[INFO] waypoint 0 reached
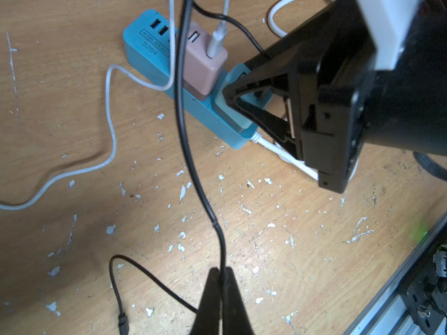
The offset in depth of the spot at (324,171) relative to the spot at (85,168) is -0.065 m.
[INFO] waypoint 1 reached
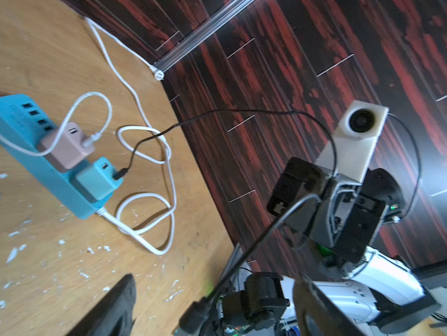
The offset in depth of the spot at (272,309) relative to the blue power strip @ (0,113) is 0.197 m.
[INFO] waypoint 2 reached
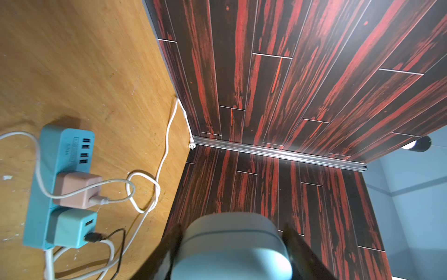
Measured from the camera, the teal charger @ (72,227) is 0.206 m away.
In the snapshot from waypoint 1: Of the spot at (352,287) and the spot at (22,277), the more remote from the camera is the spot at (352,287).
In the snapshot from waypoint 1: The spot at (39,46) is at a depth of 0.315 m.
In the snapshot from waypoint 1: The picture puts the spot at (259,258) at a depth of 0.769 m.
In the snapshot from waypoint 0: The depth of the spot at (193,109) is 0.202 m.
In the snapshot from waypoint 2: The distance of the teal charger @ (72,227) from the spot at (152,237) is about 0.431 m.
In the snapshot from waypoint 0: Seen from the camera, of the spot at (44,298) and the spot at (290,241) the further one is the spot at (290,241).
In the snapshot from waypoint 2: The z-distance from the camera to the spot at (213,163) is 0.858 m.
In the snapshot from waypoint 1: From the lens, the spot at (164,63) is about 0.792 m away.
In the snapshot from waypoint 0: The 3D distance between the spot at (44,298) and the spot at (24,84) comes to 0.176 m.
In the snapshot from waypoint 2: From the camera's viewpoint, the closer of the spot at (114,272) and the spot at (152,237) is the spot at (114,272).
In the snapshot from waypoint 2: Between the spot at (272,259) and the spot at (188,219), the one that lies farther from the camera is the spot at (188,219).
